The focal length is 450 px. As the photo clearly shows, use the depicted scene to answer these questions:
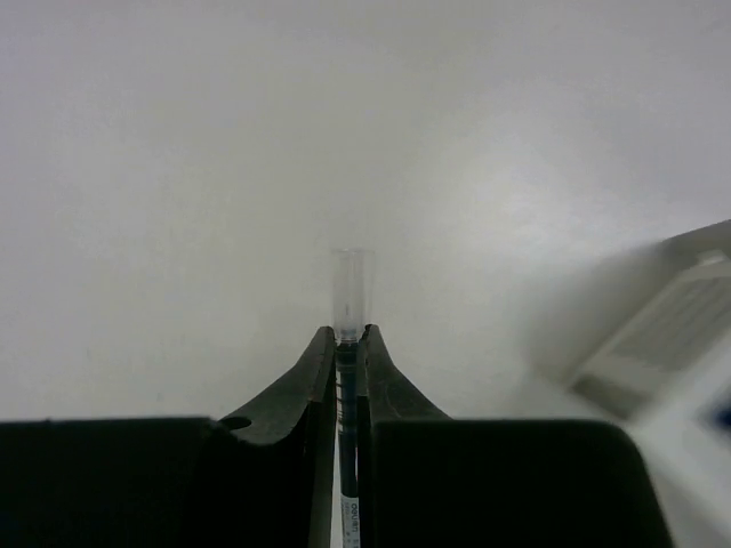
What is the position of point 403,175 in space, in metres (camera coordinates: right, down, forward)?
(0.021, -0.059, 0.263)

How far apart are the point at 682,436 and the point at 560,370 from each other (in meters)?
0.121

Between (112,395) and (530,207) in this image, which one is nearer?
(530,207)

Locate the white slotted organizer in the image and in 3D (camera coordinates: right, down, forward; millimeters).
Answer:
(668, 331), at (118, 21, 175)

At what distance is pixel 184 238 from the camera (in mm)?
277

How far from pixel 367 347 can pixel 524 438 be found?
0.289ft

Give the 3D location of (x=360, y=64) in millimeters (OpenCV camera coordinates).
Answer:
(-4, -128, 271)

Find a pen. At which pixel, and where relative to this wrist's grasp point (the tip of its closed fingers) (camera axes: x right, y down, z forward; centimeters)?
[350, 285], offset (-0.5, -1.4, 11.3)

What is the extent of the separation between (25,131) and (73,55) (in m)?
0.060

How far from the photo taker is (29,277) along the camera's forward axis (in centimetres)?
28.8

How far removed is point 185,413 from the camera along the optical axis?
26.9 centimetres

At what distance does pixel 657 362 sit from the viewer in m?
0.159

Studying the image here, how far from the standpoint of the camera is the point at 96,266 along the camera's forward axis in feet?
0.927

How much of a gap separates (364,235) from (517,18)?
6.12 inches

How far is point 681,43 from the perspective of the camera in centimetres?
24.9

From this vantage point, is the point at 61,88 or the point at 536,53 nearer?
the point at 536,53

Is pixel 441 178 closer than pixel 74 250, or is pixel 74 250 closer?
pixel 441 178

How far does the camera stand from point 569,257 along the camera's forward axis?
24.9cm

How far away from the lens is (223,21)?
28.4 cm
